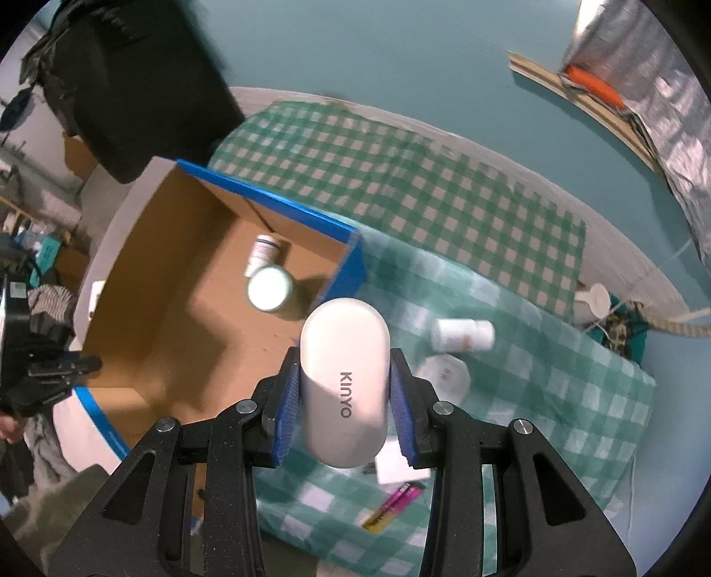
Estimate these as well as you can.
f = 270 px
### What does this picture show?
It shows a gripper holding a white rounded object over a checked cloth, beside an open cardboard box and several small items.

### In terms of distance to the camera, which is greater: the white pill bottle @ (x=464, y=334) or the white rounded KINYO case @ (x=344, y=376)?
The white pill bottle

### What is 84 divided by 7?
84 divided by 7 is 12.

### Which one is deeper in the image, the pink-and-yellow packet @ (x=393, y=507) or the spot at pixel (x=114, y=223)?
The spot at pixel (x=114, y=223)

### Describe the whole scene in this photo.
A black gripper holds a white rounded KINYO case above a table covered with green-and-white checked cloth. An open cardboard box with blue edges sits on the left with white bottles inside it. More small items, including a white bottle and a pink and yellow battery-like cylinder, lie on the cloth.

### How do the spot at pixel (x=332, y=505) and the green checked cloth @ (x=443, y=200) compare, which is closer to the camera?
The spot at pixel (x=332, y=505)

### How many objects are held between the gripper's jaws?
One object is held between the jaws.

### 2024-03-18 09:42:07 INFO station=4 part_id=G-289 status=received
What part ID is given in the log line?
The part ID is G-289.

### depth check: the point @ (x=395, y=460) beyond the spot at pixel (x=335, y=434)?
Yes

